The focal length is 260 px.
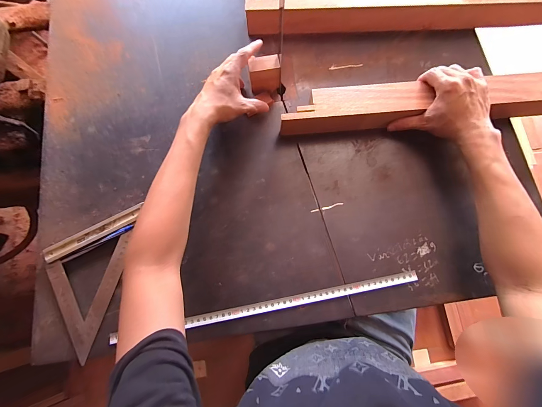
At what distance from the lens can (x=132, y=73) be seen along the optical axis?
0.523m

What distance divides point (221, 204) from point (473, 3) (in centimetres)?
60.1

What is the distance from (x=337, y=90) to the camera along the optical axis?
0.448 meters

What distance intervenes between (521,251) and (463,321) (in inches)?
41.99

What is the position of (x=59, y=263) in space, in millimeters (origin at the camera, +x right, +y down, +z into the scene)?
(-341, 97, 424)

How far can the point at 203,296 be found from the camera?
41.8 centimetres

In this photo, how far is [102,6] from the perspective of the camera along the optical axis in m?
0.556

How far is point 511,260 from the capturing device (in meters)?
0.356

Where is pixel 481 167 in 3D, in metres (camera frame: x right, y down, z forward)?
(0.314, -0.054, 0.391)

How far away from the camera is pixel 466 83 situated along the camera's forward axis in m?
0.402

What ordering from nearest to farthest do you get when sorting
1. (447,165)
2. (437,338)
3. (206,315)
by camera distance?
(206,315)
(447,165)
(437,338)

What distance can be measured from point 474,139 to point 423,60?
230 millimetres

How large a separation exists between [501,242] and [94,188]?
650 millimetres

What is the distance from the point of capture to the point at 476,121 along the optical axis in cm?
40.1

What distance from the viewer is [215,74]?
0.427m

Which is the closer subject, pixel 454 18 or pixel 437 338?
pixel 454 18

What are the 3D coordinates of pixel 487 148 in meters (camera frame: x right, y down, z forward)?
(0.324, -0.083, 0.392)

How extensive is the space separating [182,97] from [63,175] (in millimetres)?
255

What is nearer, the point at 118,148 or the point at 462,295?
the point at 462,295

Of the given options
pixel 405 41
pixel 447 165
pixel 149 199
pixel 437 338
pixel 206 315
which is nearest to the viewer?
pixel 149 199

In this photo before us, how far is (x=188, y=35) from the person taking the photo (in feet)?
1.799

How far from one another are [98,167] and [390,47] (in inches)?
24.13

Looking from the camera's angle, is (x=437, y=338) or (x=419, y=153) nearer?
(x=419, y=153)
